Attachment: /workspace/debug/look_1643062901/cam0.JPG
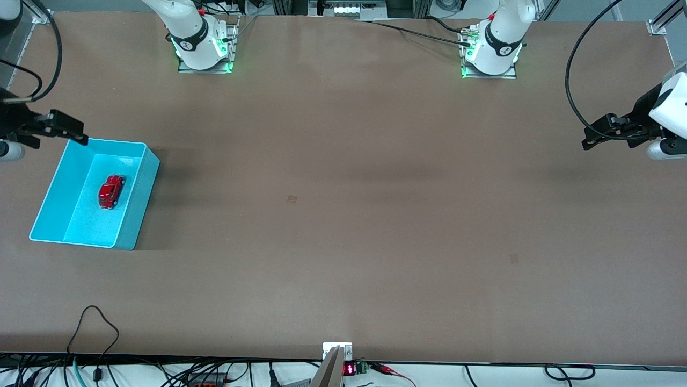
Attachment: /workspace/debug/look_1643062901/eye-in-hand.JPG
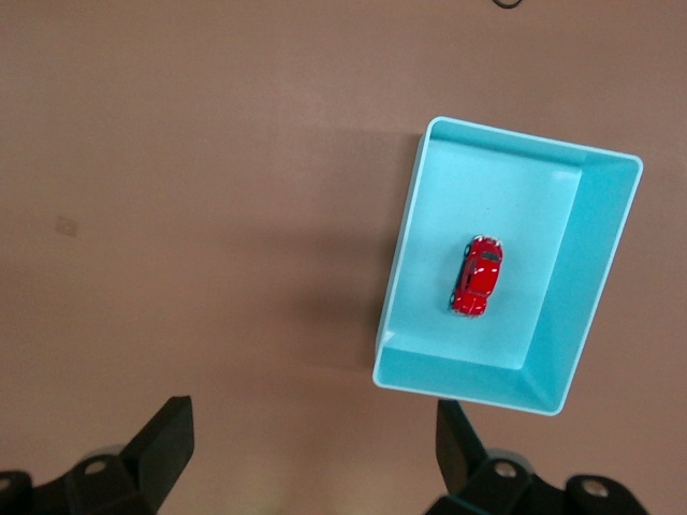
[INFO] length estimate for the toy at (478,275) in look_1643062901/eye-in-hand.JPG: 11 centimetres
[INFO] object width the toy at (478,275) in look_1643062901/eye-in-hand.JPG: 5 centimetres
